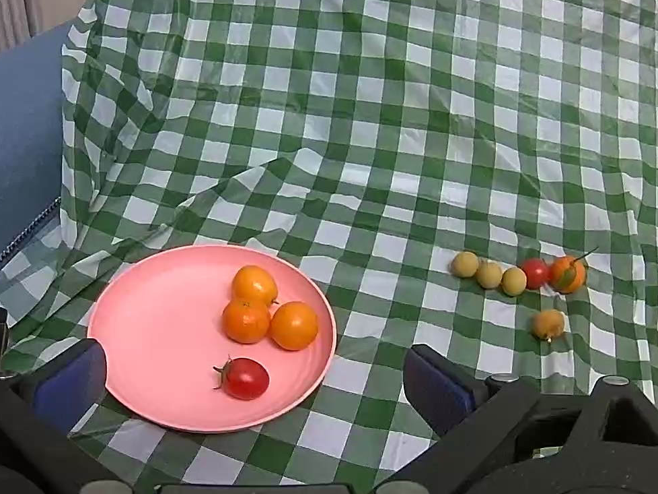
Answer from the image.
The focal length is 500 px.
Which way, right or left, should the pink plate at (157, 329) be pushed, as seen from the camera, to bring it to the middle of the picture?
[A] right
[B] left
A
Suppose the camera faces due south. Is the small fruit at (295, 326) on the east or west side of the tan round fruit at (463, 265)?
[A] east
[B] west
A
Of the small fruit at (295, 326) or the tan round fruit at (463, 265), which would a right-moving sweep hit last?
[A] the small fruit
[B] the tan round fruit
B
